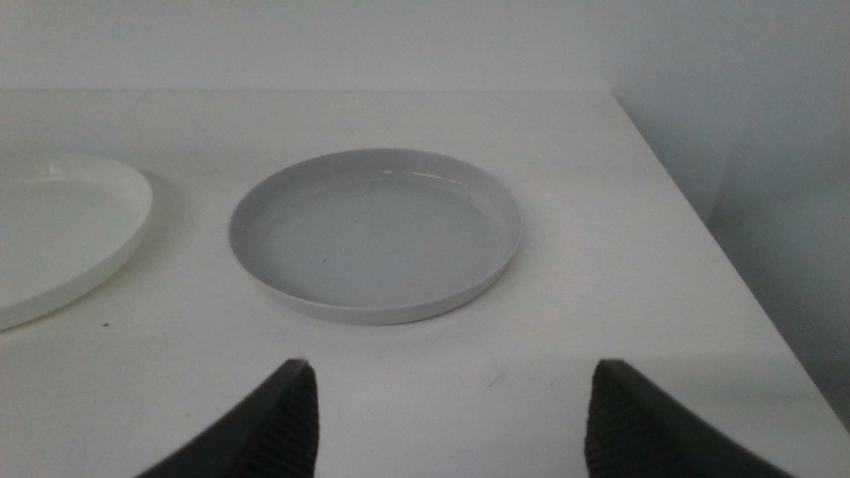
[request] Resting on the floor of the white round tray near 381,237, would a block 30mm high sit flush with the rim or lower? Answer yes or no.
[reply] no
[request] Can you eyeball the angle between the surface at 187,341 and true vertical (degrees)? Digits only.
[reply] 90
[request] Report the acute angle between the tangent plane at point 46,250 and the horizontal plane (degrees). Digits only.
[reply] 1
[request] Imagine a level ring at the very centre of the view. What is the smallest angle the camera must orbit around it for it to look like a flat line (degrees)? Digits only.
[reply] 36
